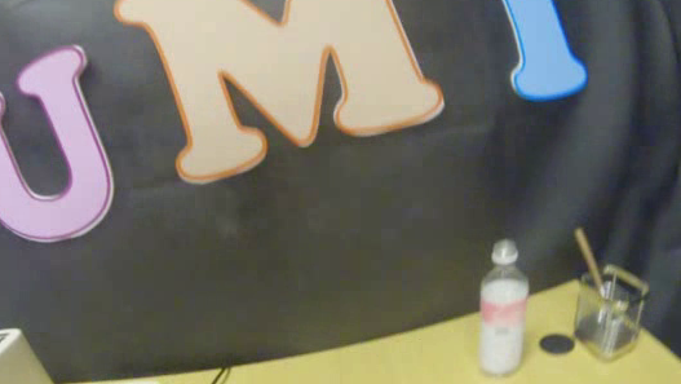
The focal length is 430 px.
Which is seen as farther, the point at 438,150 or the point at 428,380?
the point at 438,150

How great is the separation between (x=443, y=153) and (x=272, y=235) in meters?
0.27

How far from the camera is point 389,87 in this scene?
0.52 meters

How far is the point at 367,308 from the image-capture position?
23.11 inches

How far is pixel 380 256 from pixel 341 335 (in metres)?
0.15

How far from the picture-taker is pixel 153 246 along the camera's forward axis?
1.669 feet

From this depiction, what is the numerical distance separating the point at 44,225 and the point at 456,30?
661mm

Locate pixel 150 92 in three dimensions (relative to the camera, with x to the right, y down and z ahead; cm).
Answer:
(-22.9, -15.1, 47.2)

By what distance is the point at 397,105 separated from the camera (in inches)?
20.79

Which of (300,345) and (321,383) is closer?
(321,383)

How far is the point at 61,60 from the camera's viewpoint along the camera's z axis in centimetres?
44.0

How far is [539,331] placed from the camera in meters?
0.54

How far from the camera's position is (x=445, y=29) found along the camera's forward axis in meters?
0.52

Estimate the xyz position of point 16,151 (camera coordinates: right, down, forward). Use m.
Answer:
(-0.442, -0.083, 0.449)

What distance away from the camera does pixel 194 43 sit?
0.47 meters

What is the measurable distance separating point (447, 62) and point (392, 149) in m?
0.16

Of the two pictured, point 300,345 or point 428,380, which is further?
point 300,345

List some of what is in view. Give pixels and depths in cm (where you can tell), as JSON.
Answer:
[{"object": "clear glass cup", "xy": [607, 312]}, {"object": "small bottle", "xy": [500, 308], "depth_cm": 45.4}, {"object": "little dark disc", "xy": [557, 344], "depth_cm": 49.7}]
